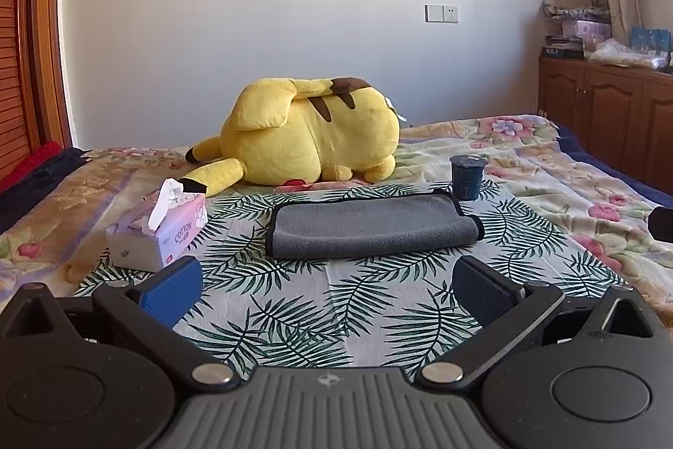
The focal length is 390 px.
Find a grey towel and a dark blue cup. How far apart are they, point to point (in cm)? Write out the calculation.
Grey towel: pixel (371, 228), depth ≈ 54.3 cm
Dark blue cup: pixel (467, 175), depth ≈ 63.8 cm
Gap in the image plane ≈ 19.1 cm
Depth gap = 63.8 − 54.3 = 9.5 cm
Distance = √(gap in the image plane² + depth gap²) = √(19.1² + 9.5²) = 21.3 cm
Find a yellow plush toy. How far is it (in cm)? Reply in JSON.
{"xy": [311, 136], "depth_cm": 80.4}
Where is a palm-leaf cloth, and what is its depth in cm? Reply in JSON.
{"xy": [326, 309], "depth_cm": 38.8}
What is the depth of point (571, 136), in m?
1.059
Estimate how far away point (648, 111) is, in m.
1.104
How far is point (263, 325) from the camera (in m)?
0.364
